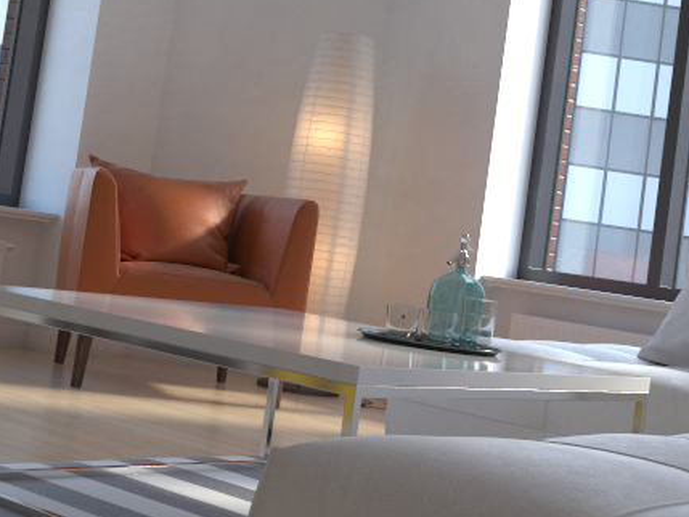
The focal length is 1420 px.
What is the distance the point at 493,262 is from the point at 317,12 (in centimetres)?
141

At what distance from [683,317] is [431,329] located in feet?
4.74

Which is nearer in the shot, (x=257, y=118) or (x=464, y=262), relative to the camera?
(x=464, y=262)

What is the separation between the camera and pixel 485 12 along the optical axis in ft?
20.5

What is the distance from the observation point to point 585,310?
19.8 feet

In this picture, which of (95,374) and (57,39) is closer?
(95,374)

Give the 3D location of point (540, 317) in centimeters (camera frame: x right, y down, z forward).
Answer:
(82, 24, 614)

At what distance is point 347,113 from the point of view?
6.05 metres

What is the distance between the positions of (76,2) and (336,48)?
46.7 inches

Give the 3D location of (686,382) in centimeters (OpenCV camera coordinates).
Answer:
(87, 31, 373)

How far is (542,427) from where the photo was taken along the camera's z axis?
3.87m

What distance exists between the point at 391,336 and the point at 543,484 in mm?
1645

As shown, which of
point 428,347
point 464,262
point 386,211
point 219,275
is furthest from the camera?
point 386,211

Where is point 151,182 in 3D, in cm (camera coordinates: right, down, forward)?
(-76, -30, 559)

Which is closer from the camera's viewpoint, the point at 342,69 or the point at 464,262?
the point at 464,262

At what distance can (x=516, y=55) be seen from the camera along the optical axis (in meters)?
6.27

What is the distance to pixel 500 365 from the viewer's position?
9.72ft

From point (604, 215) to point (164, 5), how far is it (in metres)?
2.19

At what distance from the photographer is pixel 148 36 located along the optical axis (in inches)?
250

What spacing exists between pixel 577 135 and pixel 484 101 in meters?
0.52

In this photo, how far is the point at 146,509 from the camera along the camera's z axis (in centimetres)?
314

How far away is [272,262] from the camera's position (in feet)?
17.7

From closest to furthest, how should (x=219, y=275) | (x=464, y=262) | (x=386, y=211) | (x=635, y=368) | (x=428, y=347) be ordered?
1. (x=428, y=347)
2. (x=464, y=262)
3. (x=635, y=368)
4. (x=219, y=275)
5. (x=386, y=211)
